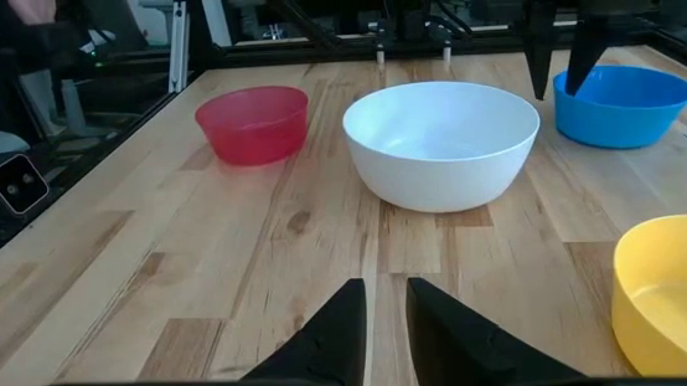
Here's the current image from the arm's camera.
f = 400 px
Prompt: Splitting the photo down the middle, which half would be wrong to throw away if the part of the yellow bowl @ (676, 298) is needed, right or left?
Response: right

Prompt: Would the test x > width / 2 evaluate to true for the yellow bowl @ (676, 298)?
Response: yes

